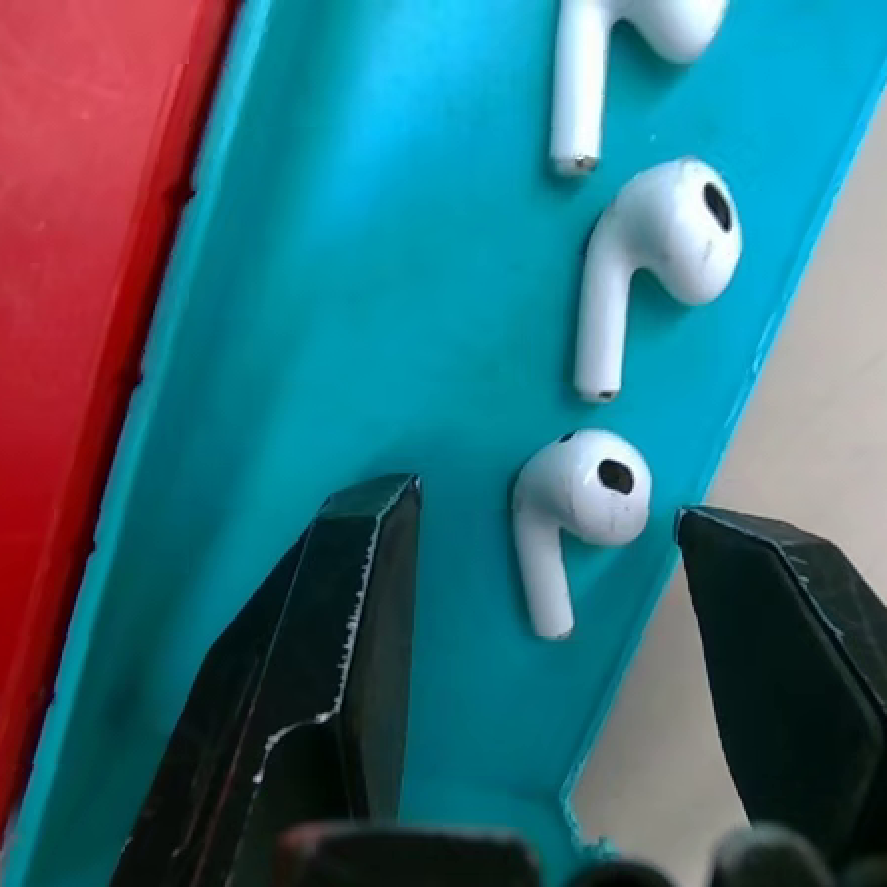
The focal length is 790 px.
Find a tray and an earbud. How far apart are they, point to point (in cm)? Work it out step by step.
Tray: pixel (362, 319), depth ~ 9.6 cm
Earbud: pixel (583, 486), depth ~ 9.7 cm
Offset in the image plane ~ 3.4 cm
Depth offset = 9.7 - 9.6 = 0.1 cm
Straight-line distance = sqrt(offset in the image plane**2 + depth offset**2) = sqrt(3.4**2 + 0.1**2) = 3.4 cm
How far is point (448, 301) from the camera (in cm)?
9.9
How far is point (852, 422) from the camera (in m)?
0.113
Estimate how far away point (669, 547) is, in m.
0.111
